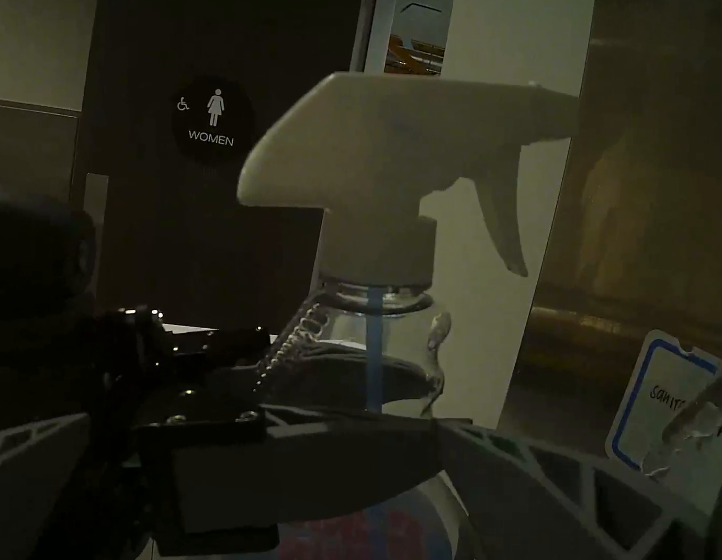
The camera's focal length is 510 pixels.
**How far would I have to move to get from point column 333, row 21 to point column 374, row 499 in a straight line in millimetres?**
1939 millimeters.

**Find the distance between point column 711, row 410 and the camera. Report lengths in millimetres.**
186 millimeters.

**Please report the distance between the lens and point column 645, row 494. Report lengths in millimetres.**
75 millimeters.

